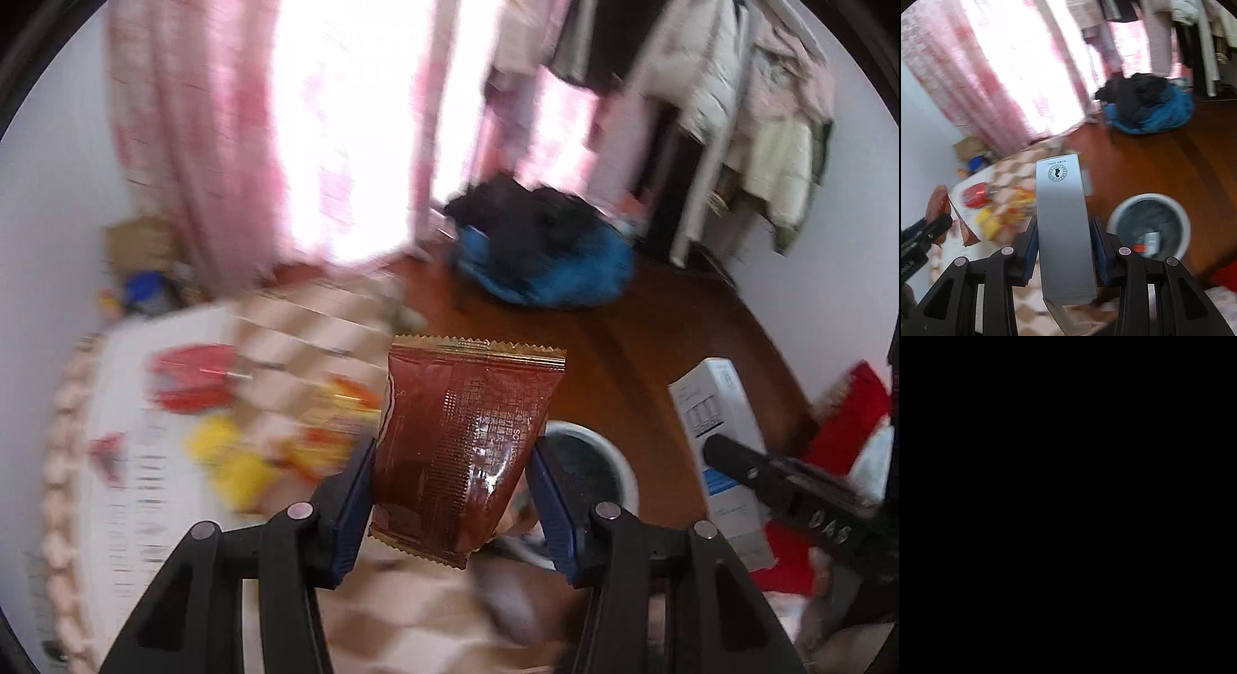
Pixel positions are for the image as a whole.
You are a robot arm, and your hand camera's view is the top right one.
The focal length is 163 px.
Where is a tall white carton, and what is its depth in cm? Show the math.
Pixel: (1063, 226)
Edges: (1037, 234), (1089, 227)
Size in the image = sqrt((1089 - 1037)**2 + (234 - 227)**2) = 52 px
Real size ~ 3.5 cm
Distance from the camera = focal length * real size / size in the image = 163 * 3.5 / 52 = 11.0 cm
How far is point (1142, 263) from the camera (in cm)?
6.6
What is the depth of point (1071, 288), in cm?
8.5
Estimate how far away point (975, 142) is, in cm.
111.3
